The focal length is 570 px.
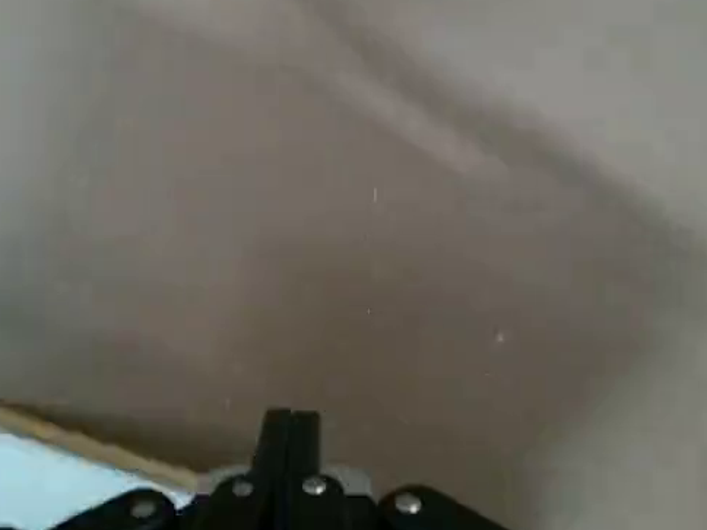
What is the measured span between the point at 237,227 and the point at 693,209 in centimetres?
19.8

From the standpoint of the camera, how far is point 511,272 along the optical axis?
0.861 ft

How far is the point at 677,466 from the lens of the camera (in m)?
0.321

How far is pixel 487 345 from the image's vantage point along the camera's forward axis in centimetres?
28.2

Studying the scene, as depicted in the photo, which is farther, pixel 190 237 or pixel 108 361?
pixel 108 361

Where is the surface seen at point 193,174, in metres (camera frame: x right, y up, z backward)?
(-0.069, 0.039, -0.240)

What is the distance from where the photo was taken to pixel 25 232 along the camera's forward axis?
10.01 inches

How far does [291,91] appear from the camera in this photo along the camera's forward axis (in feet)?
0.732

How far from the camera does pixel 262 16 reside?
0.209 meters

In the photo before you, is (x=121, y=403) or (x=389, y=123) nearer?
(x=389, y=123)

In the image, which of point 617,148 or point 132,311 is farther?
point 132,311

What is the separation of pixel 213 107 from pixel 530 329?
17.9 centimetres

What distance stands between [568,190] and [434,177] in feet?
0.189

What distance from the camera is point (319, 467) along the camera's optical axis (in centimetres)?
12.1

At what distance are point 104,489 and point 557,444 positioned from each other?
0.255 m

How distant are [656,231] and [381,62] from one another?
0.465 ft

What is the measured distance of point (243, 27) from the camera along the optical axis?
21.1cm

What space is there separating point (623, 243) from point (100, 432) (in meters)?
0.288

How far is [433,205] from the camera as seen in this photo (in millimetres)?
247

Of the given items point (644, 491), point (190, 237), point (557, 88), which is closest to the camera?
point (557, 88)

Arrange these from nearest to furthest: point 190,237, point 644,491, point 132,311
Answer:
point 190,237 → point 132,311 → point 644,491

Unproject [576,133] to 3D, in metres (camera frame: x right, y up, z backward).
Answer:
(0.090, 0.054, -0.231)

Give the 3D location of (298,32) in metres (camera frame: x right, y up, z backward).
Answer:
(-0.021, 0.089, -0.212)
